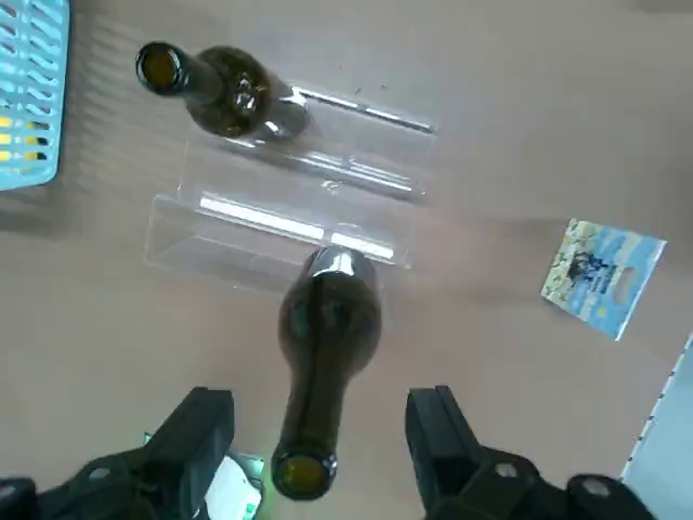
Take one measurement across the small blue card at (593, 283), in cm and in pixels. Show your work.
Physical span ≈ 12.0 cm
Edge pixels: (577, 317), (619, 229)
Span in pixels = sqrt((619 - 577)^2 + (317 - 229)^2) = 98 px
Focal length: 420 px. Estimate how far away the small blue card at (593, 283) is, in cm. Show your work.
Depth = focal length * physical span / span in pixels = 420 * 12.0 / 98 = 51.4 cm
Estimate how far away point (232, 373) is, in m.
0.653
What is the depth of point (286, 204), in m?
0.592
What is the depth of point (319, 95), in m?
0.558
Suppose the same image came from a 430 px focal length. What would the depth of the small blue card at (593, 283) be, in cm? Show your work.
Depth = focal length * physical span / span in pixels = 430 * 12.0 / 98 = 52.7 cm
